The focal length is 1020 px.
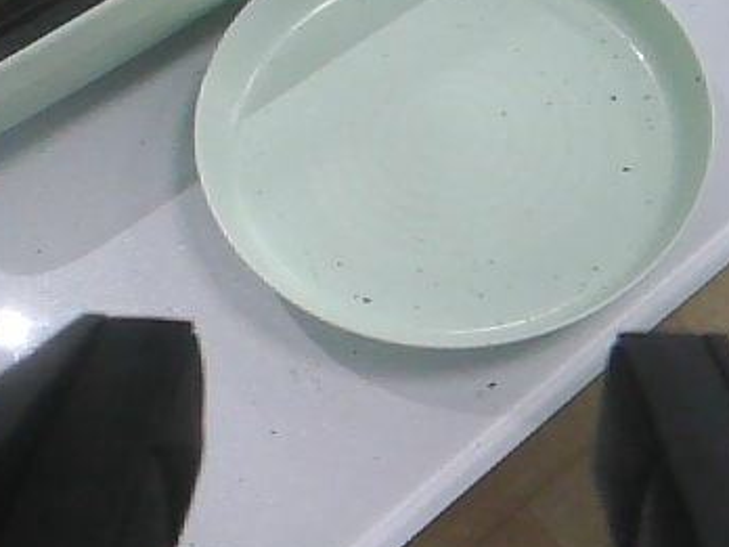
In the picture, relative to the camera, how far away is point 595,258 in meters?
0.350

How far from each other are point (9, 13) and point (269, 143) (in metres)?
0.099

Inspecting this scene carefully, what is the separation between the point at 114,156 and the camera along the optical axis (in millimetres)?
392

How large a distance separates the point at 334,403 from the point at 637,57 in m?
0.174

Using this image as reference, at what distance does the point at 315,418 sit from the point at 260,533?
38 mm

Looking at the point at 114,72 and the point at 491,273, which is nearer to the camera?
the point at 491,273

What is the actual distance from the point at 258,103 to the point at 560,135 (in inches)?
4.50

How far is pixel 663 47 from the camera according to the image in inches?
14.76

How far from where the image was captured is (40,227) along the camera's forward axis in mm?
382

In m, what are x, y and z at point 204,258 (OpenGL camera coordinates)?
(-0.057, 0.005, -0.370)

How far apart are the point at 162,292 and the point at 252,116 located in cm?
7.4

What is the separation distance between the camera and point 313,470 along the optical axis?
1.100ft

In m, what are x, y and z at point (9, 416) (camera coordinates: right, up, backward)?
(-0.030, -0.012, -0.092)

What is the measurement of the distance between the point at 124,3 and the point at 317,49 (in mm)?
80

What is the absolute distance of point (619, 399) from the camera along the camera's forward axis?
0.353 feet

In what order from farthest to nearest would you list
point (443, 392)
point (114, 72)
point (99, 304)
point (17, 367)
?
1. point (114, 72)
2. point (99, 304)
3. point (443, 392)
4. point (17, 367)

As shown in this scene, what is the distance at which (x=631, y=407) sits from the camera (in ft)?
0.338

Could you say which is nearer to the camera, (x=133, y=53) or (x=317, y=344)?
(x=317, y=344)

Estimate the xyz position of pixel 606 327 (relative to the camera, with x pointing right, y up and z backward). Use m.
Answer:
(0.081, -0.018, -0.344)

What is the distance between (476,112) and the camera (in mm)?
380

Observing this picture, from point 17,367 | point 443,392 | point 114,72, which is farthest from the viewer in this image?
point 114,72

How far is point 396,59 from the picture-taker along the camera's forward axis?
1.288 feet
